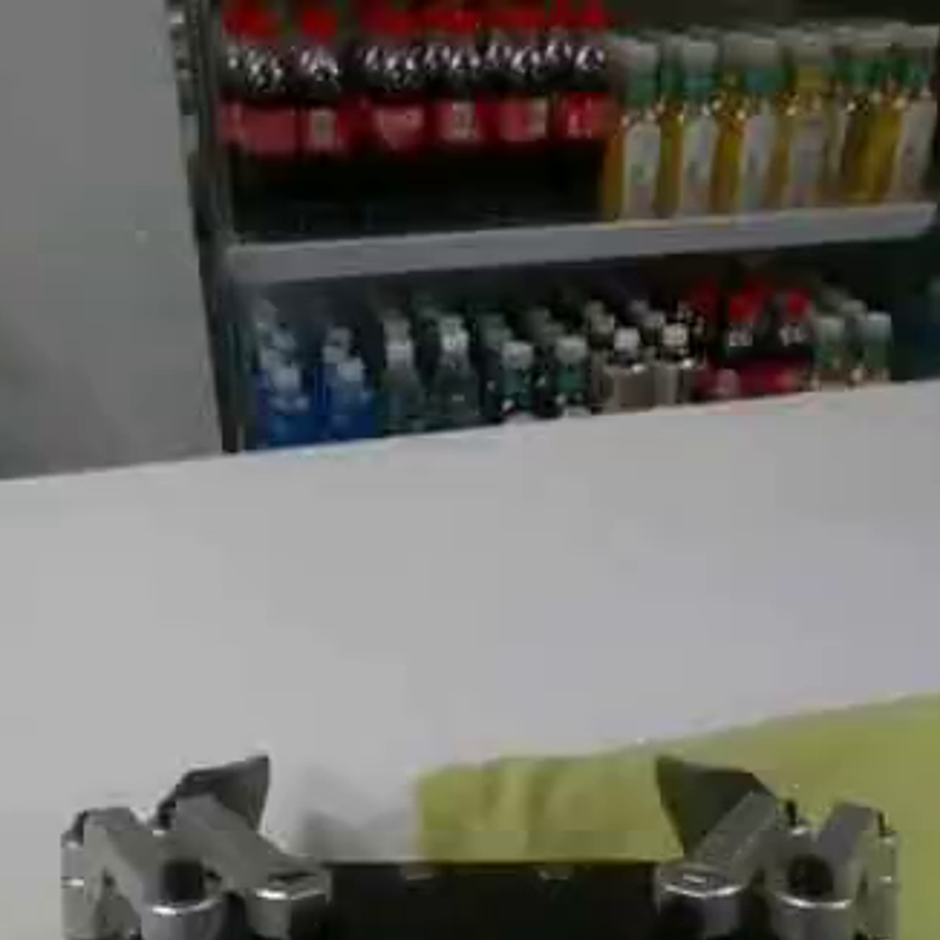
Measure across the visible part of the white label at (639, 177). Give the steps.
True size ≈ 10.7 cm
Endpoints: (638, 218), (642, 123)
Size in pixels = √((642 - 638)² + (218 - 123)²) = 95 px
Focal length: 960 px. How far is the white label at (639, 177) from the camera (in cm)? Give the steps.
Depth = focal length × true size / size in pixels = 960 × 10.7 / 95 = 108.1 cm
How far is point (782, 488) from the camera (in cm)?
38.3
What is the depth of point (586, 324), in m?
1.299
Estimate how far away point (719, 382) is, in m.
1.263
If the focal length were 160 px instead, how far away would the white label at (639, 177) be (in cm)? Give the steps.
Depth = focal length × true size / size in pixels = 160 × 10.7 / 95 = 18.0 cm
